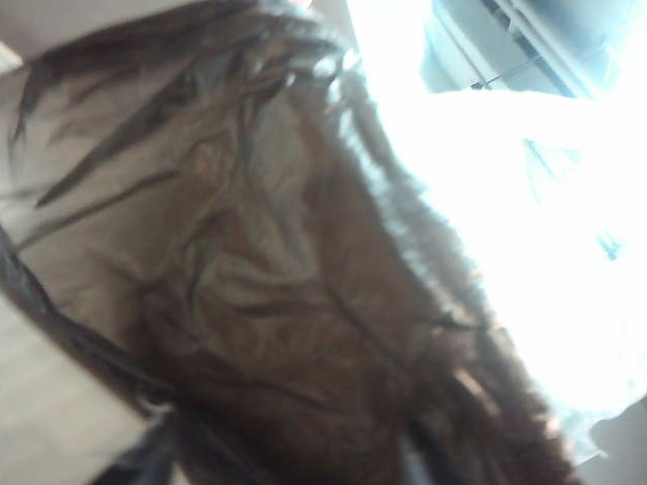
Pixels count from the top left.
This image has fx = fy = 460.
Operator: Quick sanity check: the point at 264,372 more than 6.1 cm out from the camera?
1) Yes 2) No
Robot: 1
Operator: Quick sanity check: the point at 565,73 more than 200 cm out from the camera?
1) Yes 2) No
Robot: 1
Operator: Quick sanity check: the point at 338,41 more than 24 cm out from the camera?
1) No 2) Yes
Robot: 1
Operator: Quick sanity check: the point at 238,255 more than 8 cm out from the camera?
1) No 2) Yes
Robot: 2
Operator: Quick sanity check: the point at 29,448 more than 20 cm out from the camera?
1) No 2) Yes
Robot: 1
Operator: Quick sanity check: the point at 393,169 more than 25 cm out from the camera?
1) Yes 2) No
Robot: 2
